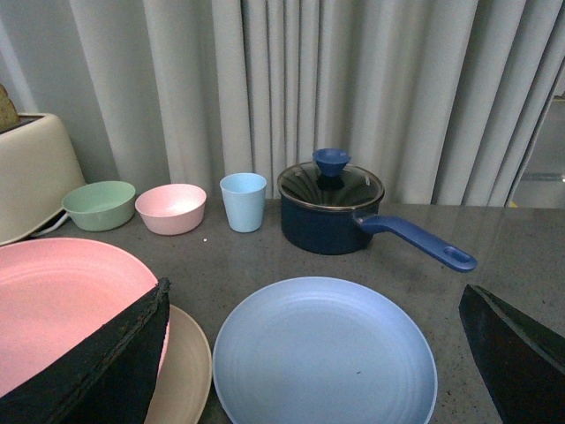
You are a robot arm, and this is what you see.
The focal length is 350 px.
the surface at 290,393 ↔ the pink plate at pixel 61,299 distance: 25.4 centimeters
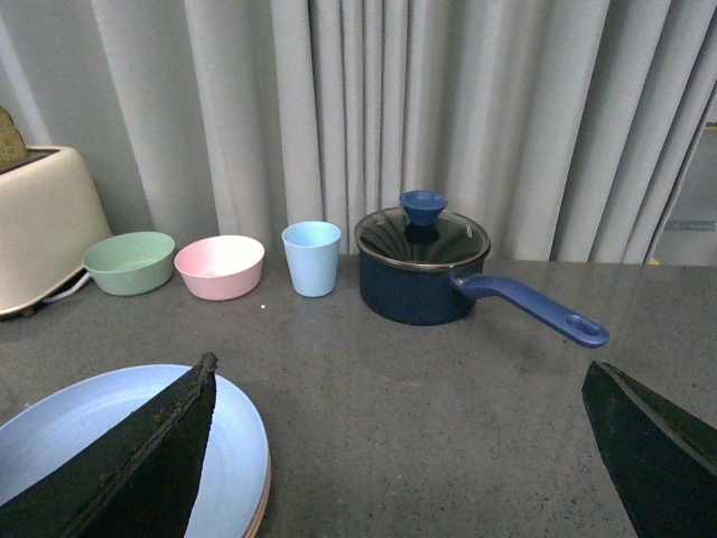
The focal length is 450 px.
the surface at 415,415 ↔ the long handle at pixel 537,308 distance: 14.9 centimeters
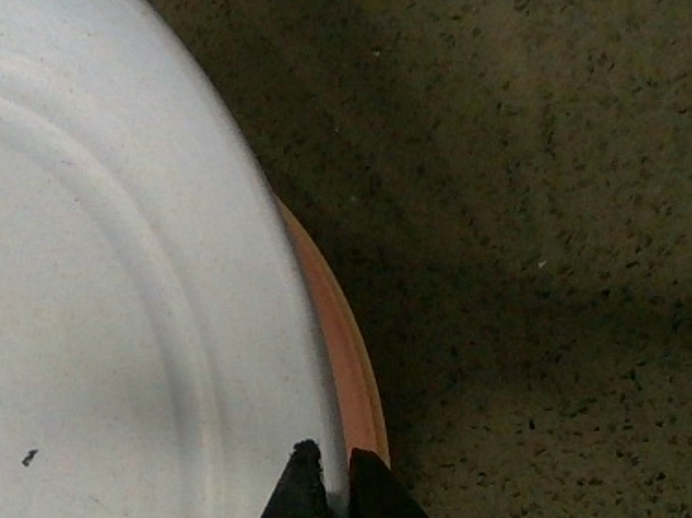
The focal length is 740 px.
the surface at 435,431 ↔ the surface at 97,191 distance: 10.4 centimeters
